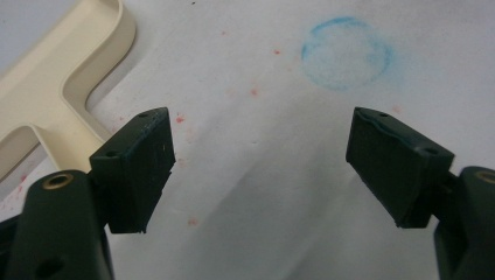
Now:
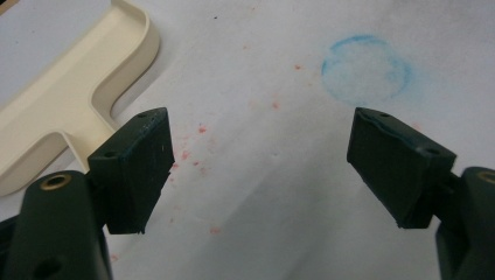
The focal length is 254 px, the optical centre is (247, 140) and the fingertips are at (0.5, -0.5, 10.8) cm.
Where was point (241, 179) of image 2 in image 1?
[220, 168]
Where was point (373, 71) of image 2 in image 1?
[353, 54]
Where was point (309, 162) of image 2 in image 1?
[289, 149]
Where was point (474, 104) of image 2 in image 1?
[454, 85]
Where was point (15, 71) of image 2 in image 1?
out of view
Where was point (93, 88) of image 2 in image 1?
[65, 79]
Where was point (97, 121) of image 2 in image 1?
[70, 114]
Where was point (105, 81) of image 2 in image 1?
[77, 71]
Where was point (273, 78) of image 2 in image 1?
[252, 64]
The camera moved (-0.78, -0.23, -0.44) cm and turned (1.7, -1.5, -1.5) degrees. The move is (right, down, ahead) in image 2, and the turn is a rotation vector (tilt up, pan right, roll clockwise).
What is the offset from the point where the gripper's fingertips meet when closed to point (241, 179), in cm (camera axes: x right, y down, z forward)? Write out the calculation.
Match in image 1: (220, 168)
Lens distortion: small
Without the rotation = (220, 168) rotated by (-1.7, 1.5, 1.5) degrees = (226, 175)
Disparity in x = 226 - 241 = -15 px
Pixels from centre = 226 - 247 = -21 px
Depth = (focal length × move right - pixels from centre × move ahead) / disparity = (254 × (-0.78) - (-21) × (-0.44)) / (-15) = (-198.12 - 9.24) / (-15) = -207.36 / (-15) = 13.8 cm
Right of the camera = (x - centre x) × depth / focal length = (241 - 247) × 13.8 / 254 = -0.3 cm
Down from the camera = (y - centre y) × depth / focal length = (179 - 140) × 13.8 / 254 = 2.1 cm
Offset = (right, down, depth) - fingertips = (-0.3, 2.1, 13.8) - (0.5, -0.5, 10.8) = (-0.8, 2.6, 3.0) cm
If I closed now, would that point be between the fingertips? no
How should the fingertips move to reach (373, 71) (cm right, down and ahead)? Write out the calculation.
Match in image 1: (353, 54)
Lens distortion: small
Without the rotation = (353, 54) rotated by (-1.7, 1.5, 1.5) degrees = (362, 64)
Disparity in x = 362 - 373 = -11 px
Pixels from centre = 362 - 247 = 115 px
Depth = (focal length × move right - pixels from centre × move ahead) / disparity = (254 × (-0.78) - 115 × (-0.44)) / (-11) = (-198.12 - (-50.6)) / (-11) = -147.52 / (-11) = 13.4 cm
Right of the camera = (x - centre x) × depth / focal length = (373 - 247) × 13.4 / 254 = 6.6 cm
Down from the camera = (y - centre y) × depth / focal length = (71 - 140) × 13.4 / 254 = -3.6 cm
Offset = (right, down, depth) - fingertips = (6.6, -3.6, 13.4) - (0.5, -0.5, 10.8) = (6.1, -3.1, 2.6) cm
If I closed now, would that point be between the fingertips? no
